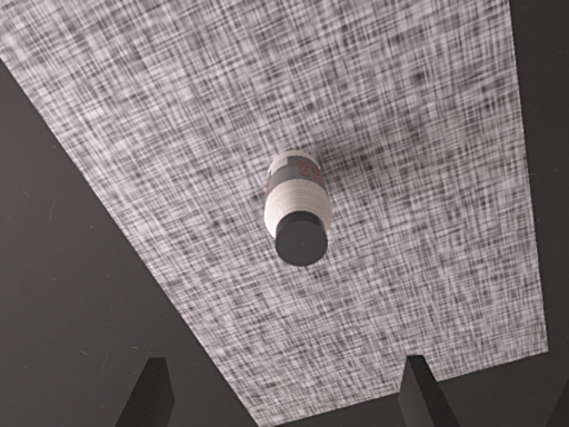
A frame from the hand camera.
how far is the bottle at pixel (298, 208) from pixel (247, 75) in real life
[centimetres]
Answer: 12.1 cm
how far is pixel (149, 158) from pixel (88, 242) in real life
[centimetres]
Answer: 10.7 cm
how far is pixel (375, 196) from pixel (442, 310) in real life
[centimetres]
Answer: 15.5 cm
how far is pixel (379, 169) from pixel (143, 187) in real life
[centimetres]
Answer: 20.1 cm
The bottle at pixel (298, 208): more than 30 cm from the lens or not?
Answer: no
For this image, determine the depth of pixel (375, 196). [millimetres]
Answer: 311 mm
